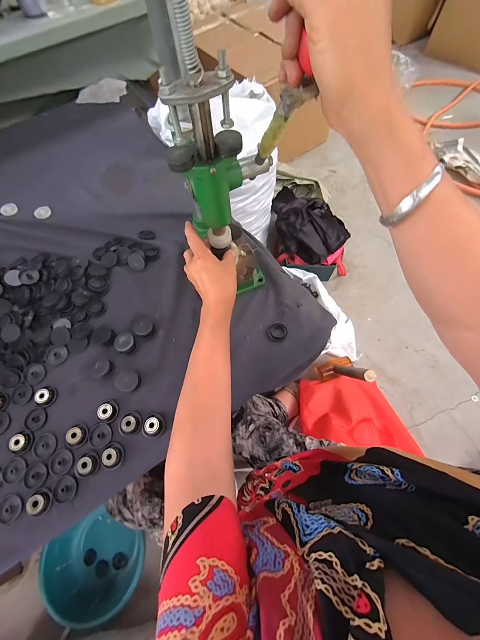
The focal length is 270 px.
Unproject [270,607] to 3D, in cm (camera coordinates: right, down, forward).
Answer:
(2.2, 20.1, 18.6)

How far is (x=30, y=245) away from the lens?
56.2 cm

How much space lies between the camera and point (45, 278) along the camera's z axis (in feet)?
1.676

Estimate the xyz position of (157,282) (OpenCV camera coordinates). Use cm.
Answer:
(-16.0, -7.4, 51.3)

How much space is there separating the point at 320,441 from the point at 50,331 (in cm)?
52.9

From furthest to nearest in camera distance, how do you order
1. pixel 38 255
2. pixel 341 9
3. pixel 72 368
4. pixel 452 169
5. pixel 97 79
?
pixel 452 169, pixel 97 79, pixel 38 255, pixel 72 368, pixel 341 9

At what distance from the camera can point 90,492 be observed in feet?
1.233

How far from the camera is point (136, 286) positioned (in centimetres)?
51.1

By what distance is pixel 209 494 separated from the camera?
0.832ft

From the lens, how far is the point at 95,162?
26.41 inches

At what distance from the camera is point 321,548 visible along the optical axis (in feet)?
0.689

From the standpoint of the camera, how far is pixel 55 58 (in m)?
0.709

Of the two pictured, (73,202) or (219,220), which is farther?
(73,202)

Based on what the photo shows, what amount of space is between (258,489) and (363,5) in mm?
555

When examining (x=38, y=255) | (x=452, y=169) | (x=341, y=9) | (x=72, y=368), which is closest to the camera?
(x=341, y=9)

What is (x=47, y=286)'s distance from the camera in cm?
50.3

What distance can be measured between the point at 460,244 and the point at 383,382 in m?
0.788

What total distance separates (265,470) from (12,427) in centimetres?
41.2

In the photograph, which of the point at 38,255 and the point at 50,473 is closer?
the point at 50,473

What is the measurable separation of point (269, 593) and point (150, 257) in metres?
0.510

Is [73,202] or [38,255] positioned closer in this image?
[38,255]

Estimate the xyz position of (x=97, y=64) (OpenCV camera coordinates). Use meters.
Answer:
(-0.407, -0.731, 0.758)

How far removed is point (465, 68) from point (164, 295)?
2473 mm
